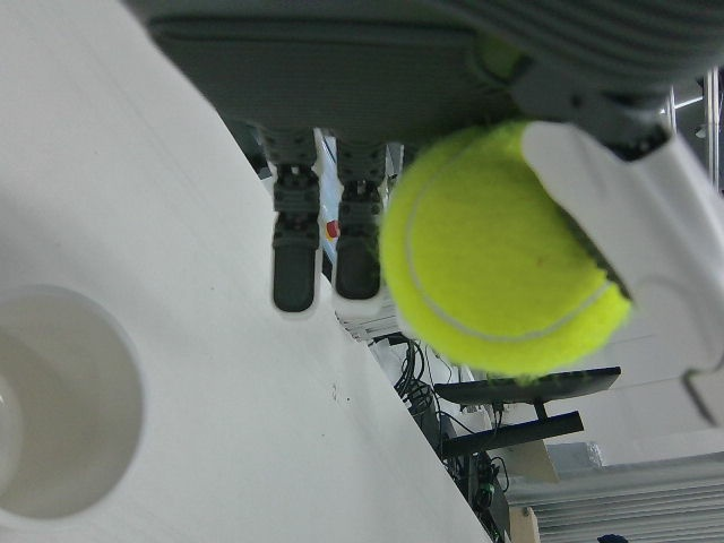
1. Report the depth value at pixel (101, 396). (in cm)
about 27.7 centimeters
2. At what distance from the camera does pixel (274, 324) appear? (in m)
about 0.557 meters
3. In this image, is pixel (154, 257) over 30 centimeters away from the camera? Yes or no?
yes
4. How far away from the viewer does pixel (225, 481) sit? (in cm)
about 42.2 centimeters
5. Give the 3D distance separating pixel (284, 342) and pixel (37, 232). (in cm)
about 28.8 centimeters
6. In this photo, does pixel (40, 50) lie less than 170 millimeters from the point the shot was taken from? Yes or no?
no
